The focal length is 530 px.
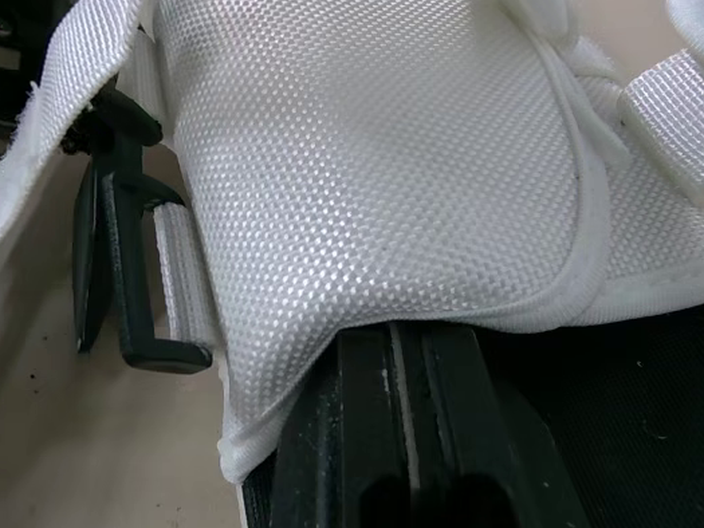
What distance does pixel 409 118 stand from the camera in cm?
8.7

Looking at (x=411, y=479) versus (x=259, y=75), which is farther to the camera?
(x=259, y=75)

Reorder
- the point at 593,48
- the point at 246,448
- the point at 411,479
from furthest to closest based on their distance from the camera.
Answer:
the point at 593,48 → the point at 246,448 → the point at 411,479

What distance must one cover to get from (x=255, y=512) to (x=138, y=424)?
49 mm

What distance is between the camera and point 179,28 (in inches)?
3.99

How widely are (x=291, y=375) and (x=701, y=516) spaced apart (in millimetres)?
72

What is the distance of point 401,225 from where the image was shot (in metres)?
0.073

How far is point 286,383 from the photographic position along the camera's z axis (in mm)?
73

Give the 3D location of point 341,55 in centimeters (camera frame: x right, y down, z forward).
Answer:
(-0.2, -3.7, 9.4)

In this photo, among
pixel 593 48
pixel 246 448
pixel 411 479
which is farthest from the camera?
pixel 593 48

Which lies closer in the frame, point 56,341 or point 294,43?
point 294,43

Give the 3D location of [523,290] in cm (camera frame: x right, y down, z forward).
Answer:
(2.4, 0.4, 7.4)

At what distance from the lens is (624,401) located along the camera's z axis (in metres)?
0.098

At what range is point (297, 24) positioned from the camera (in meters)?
0.097

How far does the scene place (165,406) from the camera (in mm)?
116

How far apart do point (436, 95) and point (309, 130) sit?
0.025 metres

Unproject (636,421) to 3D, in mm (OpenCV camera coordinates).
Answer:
(52, 29, 96)

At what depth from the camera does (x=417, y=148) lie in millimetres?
83

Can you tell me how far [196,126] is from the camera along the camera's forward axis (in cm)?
9.4

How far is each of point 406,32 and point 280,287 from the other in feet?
0.200

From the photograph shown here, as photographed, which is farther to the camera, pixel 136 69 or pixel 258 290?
pixel 136 69
